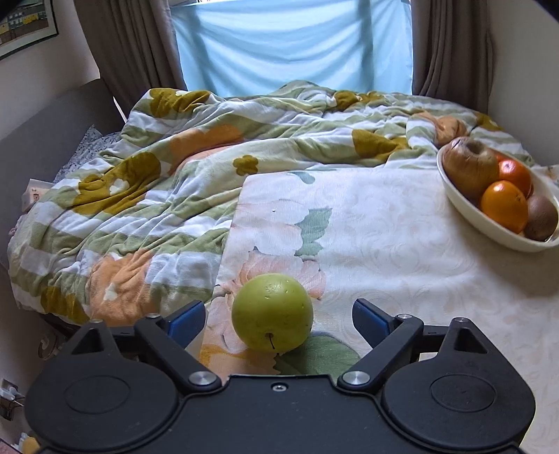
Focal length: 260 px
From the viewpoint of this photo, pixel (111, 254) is 54 centimeters away.
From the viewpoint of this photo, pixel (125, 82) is 104 centimeters away.
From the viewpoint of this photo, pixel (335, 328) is 18 centimeters away.
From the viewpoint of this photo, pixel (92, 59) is 91 centimeters away.
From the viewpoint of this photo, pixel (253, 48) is 111 centimeters away.
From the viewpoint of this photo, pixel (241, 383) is 6 centimeters away.
